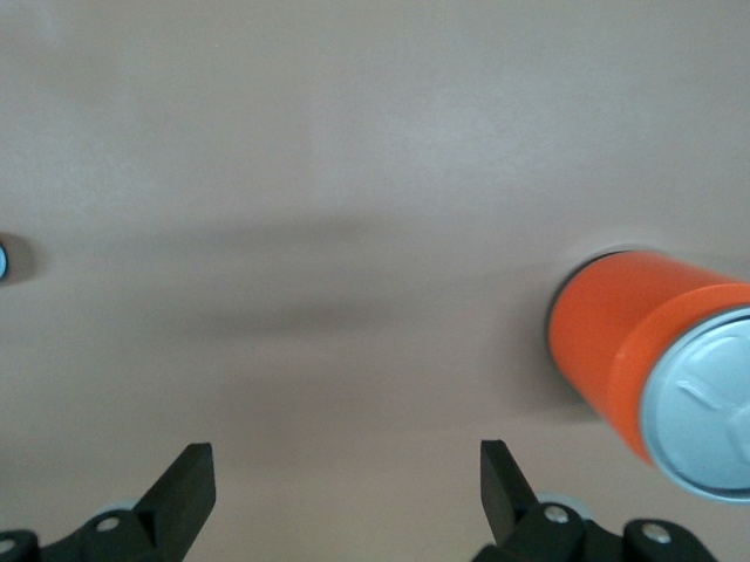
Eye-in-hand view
left or right the orange can at pixel <649, 328>	right
fingertip plane to the orange can at pixel <649, 328> (cm)	19.9
